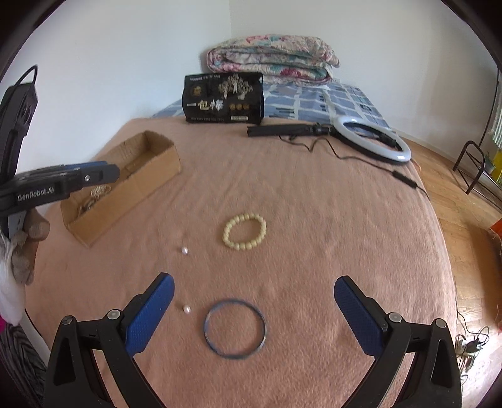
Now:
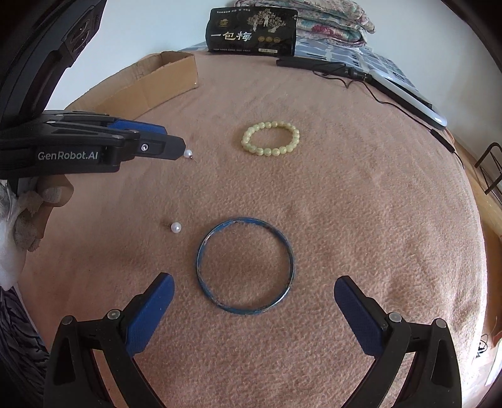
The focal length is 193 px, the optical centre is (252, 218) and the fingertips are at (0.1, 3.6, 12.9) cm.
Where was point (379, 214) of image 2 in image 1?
[329, 281]
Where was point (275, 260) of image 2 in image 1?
[253, 325]
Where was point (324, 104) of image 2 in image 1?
[289, 180]
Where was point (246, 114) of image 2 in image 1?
[224, 206]
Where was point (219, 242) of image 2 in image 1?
[217, 317]
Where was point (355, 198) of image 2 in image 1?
[309, 273]
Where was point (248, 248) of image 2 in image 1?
[236, 319]
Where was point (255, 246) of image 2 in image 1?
[240, 318]
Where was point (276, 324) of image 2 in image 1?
[258, 363]
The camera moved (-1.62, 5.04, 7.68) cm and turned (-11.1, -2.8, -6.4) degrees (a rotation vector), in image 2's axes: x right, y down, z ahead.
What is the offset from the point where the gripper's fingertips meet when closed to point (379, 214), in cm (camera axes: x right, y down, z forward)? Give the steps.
Match in image 1: (329, 281)
Lens distortion: too large to triangulate
Depth by eye ≈ 14.8 cm
Right of the camera ≈ 11.5 cm
Down from the camera ≈ -0.3 cm
From the fingertips = (right, down, depth) − fingertips = (11.5, -0.3, 14.8) − (0.1, 3.6, 12.9) = (11.4, -3.9, 1.9) cm
If I closed now, would that point be between the fingertips? no
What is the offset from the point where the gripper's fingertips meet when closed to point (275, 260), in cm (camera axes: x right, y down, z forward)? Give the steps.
Match in image 1: (253, 325)
Lens distortion: too large to triangulate
Depth by eye ≈ 13.3 cm
Right of the camera = (x − centre x) × depth ÷ focal length = (275 − 252) × 13.3 ÷ 193 = 1.6 cm
Down from the camera = (y − centre y) × depth ÷ focal length = (260 − 218) × 13.3 ÷ 193 = 2.9 cm
From the fingertips = (right, down, depth) − fingertips = (1.6, 2.9, 13.3) − (0.1, 3.6, 12.9) = (1.5, -0.7, 0.4) cm
If I closed now, would that point be between the fingertips? maybe
